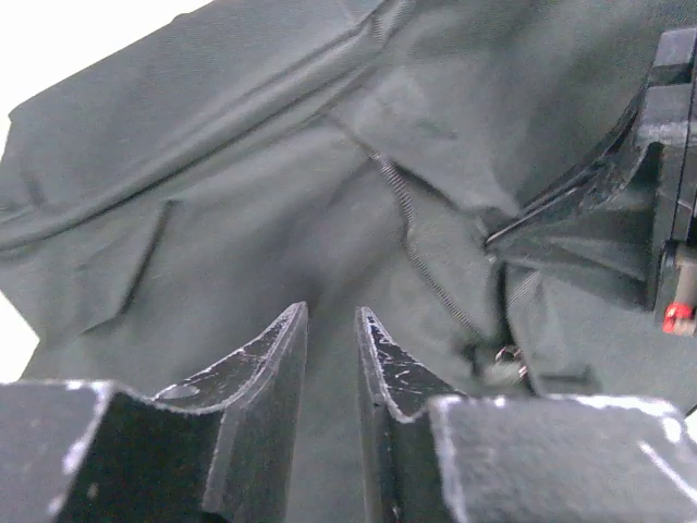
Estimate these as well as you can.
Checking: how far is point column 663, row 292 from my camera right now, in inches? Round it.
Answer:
6 in
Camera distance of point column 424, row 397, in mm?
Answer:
73 mm
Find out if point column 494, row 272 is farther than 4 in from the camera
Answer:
Yes
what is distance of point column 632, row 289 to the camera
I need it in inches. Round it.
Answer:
7 in
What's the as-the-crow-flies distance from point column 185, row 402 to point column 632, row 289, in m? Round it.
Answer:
0.20 m
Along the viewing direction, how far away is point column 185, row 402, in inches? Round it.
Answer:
3 in
